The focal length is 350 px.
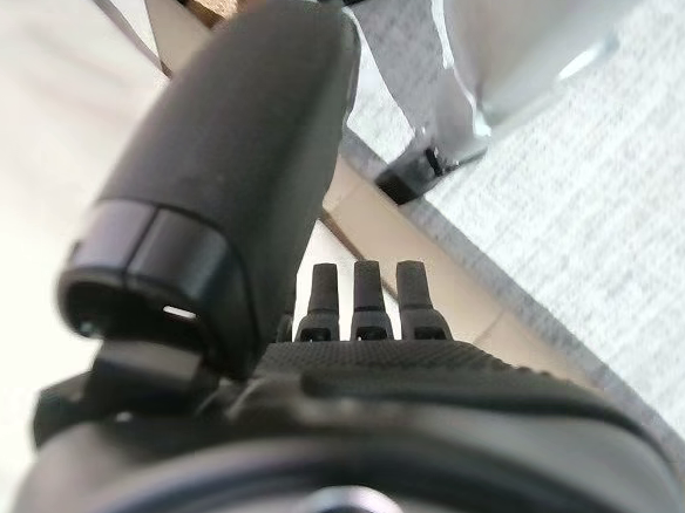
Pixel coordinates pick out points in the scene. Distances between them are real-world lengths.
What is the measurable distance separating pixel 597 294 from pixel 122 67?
711mm

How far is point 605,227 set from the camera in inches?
21.64

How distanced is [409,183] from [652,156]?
0.325m

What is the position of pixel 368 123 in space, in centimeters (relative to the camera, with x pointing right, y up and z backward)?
(4.3, 22.1, -59.5)

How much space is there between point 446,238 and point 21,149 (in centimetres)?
54.5

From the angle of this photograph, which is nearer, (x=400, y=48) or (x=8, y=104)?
(x=8, y=104)

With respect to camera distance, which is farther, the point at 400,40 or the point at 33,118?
the point at 400,40

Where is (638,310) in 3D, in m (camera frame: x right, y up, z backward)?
(0.433, -0.080, -0.561)

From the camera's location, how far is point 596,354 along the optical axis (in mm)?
580

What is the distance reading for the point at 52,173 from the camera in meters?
0.307

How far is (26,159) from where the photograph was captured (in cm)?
30.4

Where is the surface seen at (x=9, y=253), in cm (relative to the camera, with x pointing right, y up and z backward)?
(-28.9, 0.3, -28.8)

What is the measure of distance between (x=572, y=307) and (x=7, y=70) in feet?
2.524

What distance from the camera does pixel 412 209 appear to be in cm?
58.9

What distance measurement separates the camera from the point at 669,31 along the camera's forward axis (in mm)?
498

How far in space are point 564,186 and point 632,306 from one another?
0.204 meters

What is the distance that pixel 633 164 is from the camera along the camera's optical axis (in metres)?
0.531

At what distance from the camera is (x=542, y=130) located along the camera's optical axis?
543 millimetres

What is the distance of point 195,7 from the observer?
1.756 ft

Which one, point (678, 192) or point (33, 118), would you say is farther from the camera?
point (678, 192)

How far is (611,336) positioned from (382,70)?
538 millimetres
